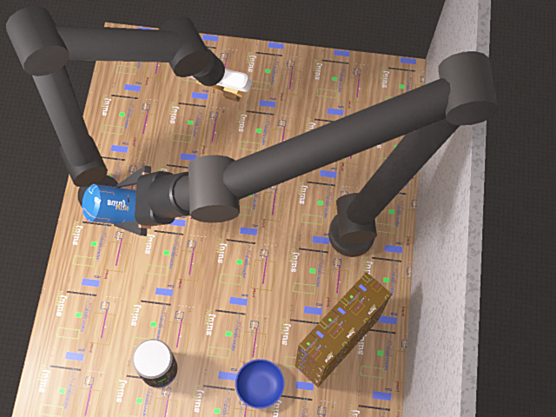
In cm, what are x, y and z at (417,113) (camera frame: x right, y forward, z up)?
(19.7, 118.2, 13.4)

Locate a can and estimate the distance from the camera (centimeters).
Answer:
(155, 363), 154.2 centimeters

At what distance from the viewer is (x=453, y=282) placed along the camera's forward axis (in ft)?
4.129

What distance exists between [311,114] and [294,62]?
0.138 m

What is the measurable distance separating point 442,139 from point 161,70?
826 millimetres

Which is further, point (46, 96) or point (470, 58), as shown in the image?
point (46, 96)

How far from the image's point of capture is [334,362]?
1547 mm

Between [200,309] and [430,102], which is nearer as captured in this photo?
[430,102]

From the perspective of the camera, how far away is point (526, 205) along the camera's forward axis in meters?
2.554

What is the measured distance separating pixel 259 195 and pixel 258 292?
0.214 metres

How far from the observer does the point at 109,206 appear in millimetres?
1471

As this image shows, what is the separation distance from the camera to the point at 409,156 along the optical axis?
1.353m

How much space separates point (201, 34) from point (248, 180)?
0.809m

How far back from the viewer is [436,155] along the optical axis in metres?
1.588

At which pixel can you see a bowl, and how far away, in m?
(260, 383), 1.637 m

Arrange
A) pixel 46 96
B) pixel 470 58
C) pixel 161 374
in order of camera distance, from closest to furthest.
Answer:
1. pixel 470 58
2. pixel 46 96
3. pixel 161 374

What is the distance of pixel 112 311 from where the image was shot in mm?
1689

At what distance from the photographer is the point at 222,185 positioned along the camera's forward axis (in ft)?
4.006

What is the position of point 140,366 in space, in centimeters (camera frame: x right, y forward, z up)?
(-25.3, 154.0, -29.0)
